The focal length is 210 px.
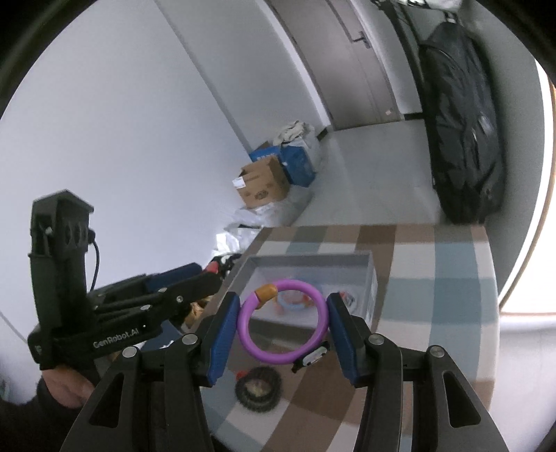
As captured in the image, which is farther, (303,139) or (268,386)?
(303,139)

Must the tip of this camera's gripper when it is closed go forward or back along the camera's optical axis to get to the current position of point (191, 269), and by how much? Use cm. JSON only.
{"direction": "forward", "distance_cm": 6.3}

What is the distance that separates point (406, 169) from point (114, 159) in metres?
1.640

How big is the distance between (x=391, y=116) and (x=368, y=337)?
8.309ft

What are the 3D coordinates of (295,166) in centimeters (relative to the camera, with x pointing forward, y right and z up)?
(136.5, 8.0, 49.8)

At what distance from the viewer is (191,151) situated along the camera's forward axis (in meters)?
1.055

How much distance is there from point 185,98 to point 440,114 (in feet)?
4.131

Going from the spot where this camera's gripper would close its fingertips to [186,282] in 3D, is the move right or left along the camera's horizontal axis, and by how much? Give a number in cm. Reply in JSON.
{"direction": "left", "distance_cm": 7.2}

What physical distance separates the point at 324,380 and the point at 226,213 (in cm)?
119.4

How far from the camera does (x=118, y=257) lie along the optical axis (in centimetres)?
79.0

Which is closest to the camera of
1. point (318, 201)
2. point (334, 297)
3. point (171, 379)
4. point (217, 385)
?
point (171, 379)

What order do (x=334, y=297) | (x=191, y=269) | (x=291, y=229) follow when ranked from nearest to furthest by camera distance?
(x=334, y=297) → (x=191, y=269) → (x=291, y=229)

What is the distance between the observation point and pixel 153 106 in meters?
0.816

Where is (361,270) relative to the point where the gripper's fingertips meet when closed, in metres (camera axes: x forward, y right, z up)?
(0.118, 0.093, 0.002)

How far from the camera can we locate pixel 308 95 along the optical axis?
2.017 m

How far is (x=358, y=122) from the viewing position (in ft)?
6.903

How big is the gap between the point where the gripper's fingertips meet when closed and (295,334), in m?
0.113

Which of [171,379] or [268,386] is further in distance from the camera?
[268,386]

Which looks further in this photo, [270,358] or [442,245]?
[442,245]

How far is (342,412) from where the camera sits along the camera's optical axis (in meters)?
0.160

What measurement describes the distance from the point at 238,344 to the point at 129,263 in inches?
34.49

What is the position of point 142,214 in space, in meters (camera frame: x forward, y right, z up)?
(0.881, -0.692, 0.133)

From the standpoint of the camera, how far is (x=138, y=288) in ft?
0.535

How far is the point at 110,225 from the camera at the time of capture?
2.463 feet

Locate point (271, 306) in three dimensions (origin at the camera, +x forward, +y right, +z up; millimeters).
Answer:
(310, -19, -97)

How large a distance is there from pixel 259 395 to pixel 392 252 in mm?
263

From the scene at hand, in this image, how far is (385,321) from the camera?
0.218 meters
